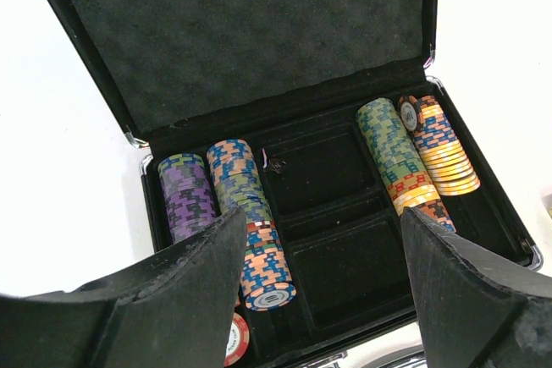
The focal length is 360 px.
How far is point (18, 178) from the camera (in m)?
0.35
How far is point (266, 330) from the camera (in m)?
0.29
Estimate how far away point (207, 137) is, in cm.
33.0
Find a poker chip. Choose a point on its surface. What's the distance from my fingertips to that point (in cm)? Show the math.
Where the fingertips would meet: pixel (324, 215), depth ≈ 14.9 cm
Poker chip: pixel (446, 162), depth ≈ 32.7 cm
Forward = object depth - fingertip depth = 32.7 - 14.9 = 17.8 cm
Right of the fingertips ≈ 10.8 cm
Down from the fingertips ≈ -2.6 cm
Straight-line distance = √(forward² + right² + down²) = √(17.8² + 10.8² + (-2.6)²) = 21.0 cm
